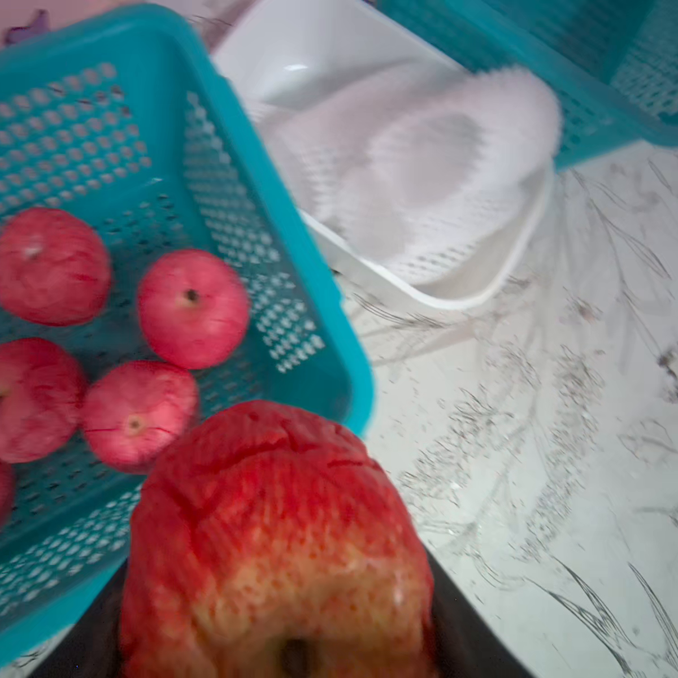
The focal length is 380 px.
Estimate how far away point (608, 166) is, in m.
0.352
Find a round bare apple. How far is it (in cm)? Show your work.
Pixel: (193, 298)
Edge pixels: (138, 309), (248, 309)
Size in the image = 248 - 138 = 110 px
True size ~ 6.5 cm
Depth = focal length * true size / size in the image = 380 * 6.5 / 110 = 22.5 cm
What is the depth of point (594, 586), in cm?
28.3
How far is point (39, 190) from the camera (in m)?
0.267
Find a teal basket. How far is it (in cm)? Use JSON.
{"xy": [99, 123], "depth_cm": 25.1}
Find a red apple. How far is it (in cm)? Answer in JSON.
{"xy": [50, 264], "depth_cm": 22.4}
